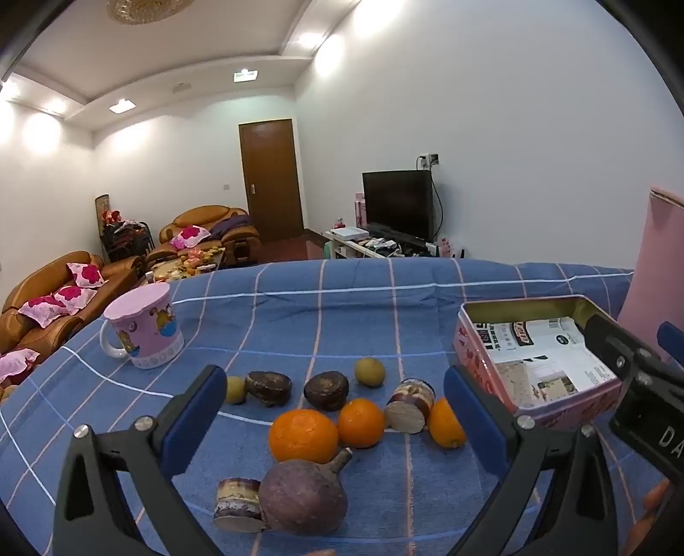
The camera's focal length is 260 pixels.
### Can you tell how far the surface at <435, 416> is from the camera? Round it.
6 inches.

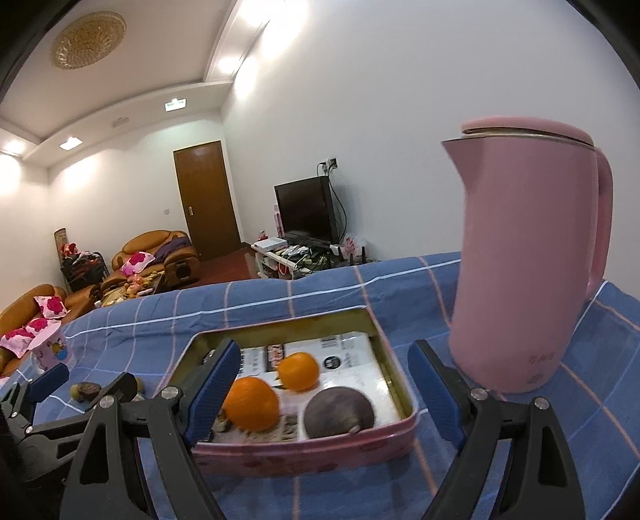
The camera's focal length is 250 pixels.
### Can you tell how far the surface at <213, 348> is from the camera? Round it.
10 inches.

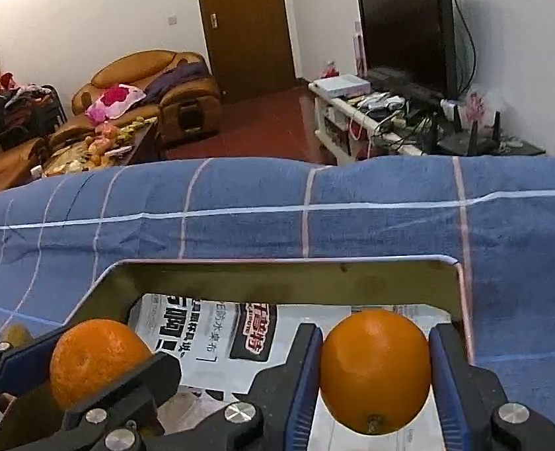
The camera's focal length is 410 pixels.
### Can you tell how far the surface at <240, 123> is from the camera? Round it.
141 inches.

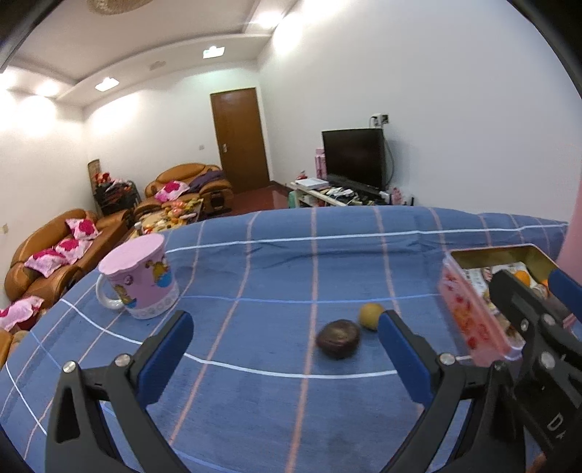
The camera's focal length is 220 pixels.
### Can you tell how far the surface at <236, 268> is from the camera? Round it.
12 inches.

